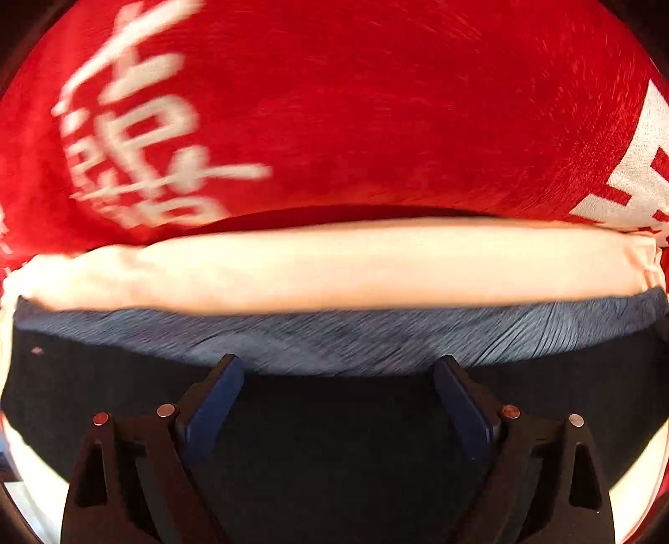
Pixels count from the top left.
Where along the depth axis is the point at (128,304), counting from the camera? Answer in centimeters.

approx. 14.6 cm

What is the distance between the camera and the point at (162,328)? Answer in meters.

approx. 0.134 m

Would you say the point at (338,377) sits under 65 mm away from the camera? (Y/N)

N

